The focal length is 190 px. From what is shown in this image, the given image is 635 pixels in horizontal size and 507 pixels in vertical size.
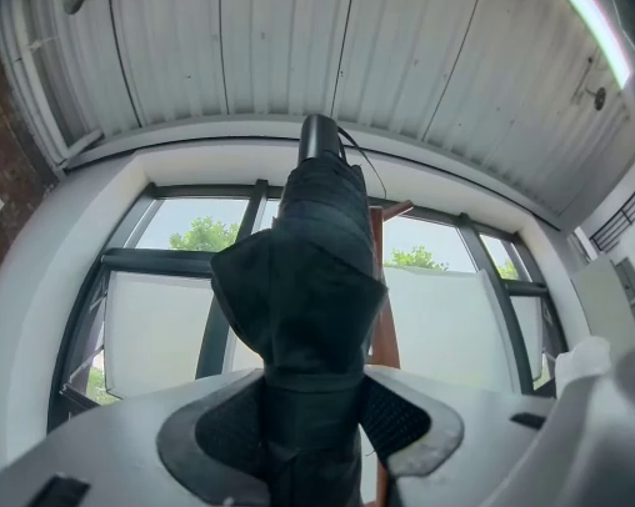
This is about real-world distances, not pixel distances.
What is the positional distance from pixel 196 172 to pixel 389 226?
4.476ft

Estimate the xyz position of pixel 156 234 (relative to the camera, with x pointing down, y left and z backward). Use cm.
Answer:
(-15.1, 104.9, -100.7)

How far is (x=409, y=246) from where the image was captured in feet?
3.877

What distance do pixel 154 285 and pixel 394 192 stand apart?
1623 millimetres

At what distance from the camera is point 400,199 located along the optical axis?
1320 millimetres

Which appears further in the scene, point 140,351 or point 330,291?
point 140,351

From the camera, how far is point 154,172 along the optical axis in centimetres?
104.3

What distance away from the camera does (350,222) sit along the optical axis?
0.087 m

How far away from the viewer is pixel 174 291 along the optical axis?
0.818 m

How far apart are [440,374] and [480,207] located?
1.371m

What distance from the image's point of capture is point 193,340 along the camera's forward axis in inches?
28.17

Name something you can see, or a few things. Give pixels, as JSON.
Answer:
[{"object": "ribbed ceiling", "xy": [281, 39]}]

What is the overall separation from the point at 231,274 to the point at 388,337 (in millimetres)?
186

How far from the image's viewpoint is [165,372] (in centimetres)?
61.6

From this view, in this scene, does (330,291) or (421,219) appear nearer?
(330,291)

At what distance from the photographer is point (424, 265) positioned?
43.64 inches

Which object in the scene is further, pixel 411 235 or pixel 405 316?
pixel 411 235

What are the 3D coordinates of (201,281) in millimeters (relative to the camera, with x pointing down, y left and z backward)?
(131, 572, -831)
